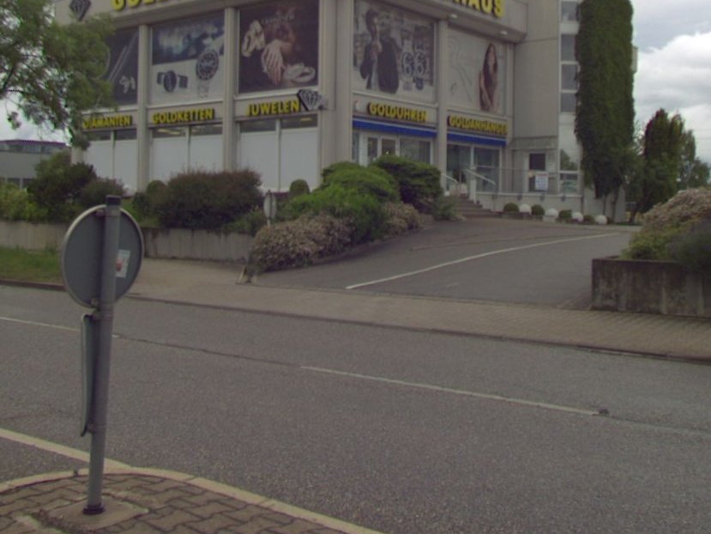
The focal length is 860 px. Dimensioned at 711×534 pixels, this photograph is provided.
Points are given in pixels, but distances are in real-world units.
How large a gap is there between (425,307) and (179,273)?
831 centimetres

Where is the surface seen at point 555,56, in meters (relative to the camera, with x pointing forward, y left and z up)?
(37.61, -8.90, 9.10)

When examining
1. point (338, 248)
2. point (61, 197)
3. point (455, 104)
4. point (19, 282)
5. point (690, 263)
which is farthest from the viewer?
point (455, 104)

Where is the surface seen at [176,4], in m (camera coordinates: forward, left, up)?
(33.02, 7.10, 10.10)

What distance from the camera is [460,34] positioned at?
35401mm

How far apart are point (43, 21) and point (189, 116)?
14954 mm

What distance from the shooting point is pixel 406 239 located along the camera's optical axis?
892 inches

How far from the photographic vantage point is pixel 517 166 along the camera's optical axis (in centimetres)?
3902

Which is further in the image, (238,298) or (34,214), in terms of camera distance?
(34,214)

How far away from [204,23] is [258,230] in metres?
15.7

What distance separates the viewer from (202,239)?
25213mm

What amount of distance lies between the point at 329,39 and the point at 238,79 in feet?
15.9

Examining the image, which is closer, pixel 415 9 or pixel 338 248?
pixel 338 248

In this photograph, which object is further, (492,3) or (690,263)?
(492,3)

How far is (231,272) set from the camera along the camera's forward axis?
19.7 meters

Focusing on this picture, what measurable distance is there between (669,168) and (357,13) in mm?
18918

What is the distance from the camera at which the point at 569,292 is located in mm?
13822

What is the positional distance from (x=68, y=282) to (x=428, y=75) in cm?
2001

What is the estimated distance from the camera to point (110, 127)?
37.0 m

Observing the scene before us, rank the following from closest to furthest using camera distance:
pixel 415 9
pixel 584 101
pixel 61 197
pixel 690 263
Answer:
pixel 690 263, pixel 61 197, pixel 415 9, pixel 584 101

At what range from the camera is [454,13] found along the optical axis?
33.8 m

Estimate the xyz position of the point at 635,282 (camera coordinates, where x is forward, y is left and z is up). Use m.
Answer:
(11.89, -3.82, -0.18)

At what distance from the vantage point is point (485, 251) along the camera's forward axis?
19585mm
